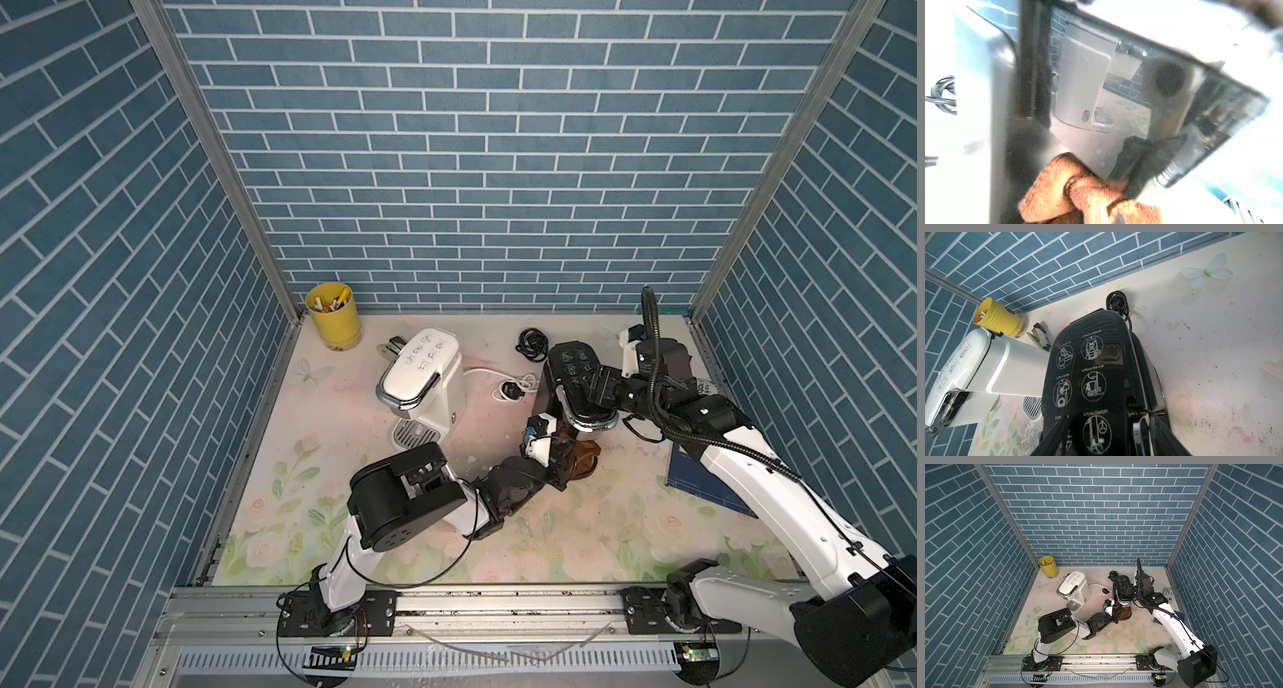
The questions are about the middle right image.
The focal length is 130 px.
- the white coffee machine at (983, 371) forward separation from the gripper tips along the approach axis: 12.8cm.
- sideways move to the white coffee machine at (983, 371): 23.2cm left.
